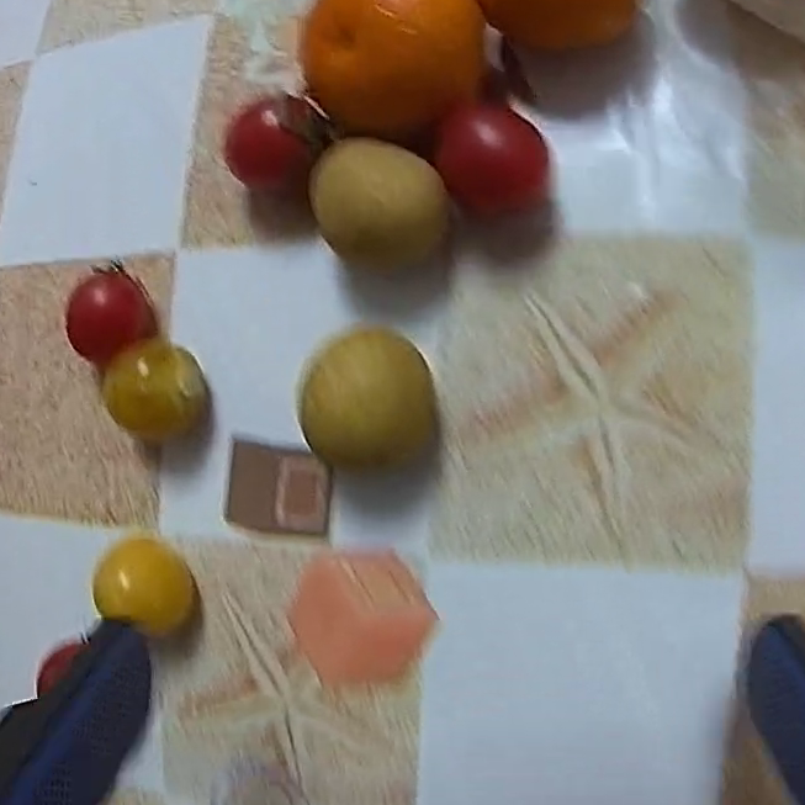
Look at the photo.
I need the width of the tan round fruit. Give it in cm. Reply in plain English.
3 cm or so.
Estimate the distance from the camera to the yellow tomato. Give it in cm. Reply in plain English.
Looks like 14 cm.
